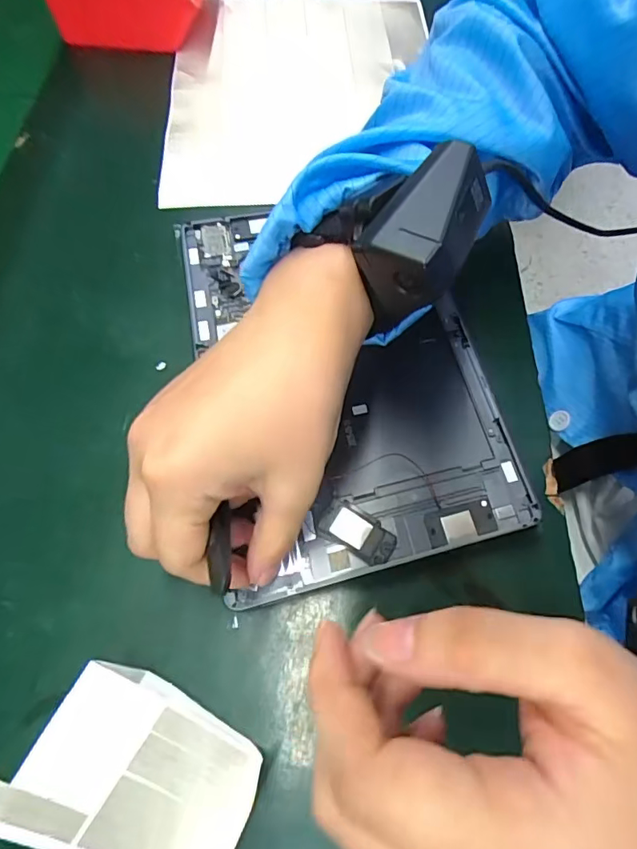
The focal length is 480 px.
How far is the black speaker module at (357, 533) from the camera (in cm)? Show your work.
Opposite edges: (324, 513), (392, 554)
Actual size ≈ 4.1 cm
Apparent size = sqrt((392 - 324)^2 + (554 - 513)^2) = 79 px
Depth = focal length * actual size / apparent size = 480 * 4.1 / 79 = 24.9 cm
